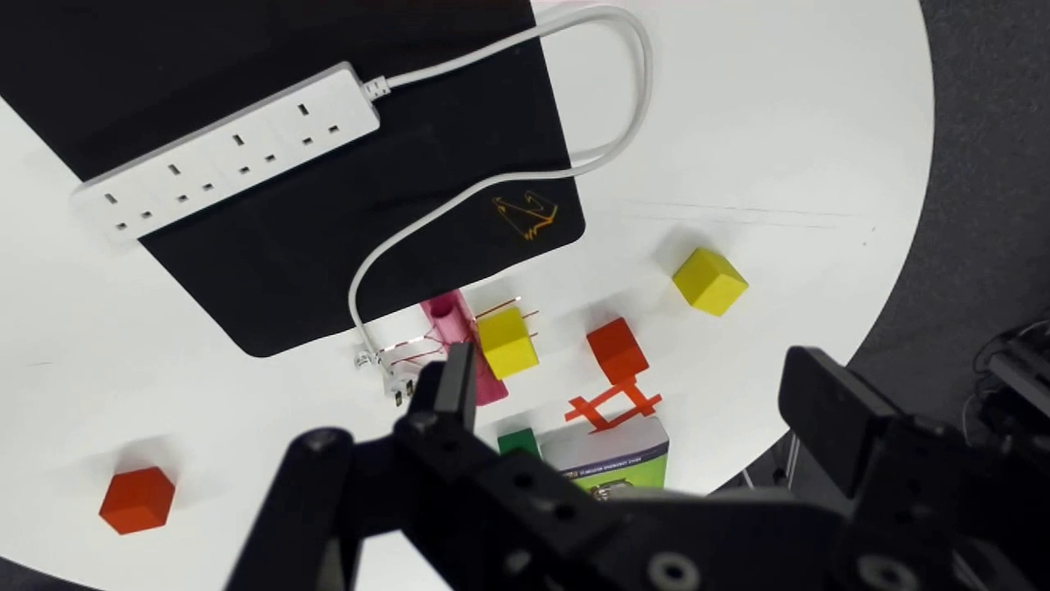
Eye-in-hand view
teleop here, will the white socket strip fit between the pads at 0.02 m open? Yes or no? No.
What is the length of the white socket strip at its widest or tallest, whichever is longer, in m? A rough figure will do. 0.23
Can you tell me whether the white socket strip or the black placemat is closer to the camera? white socket strip
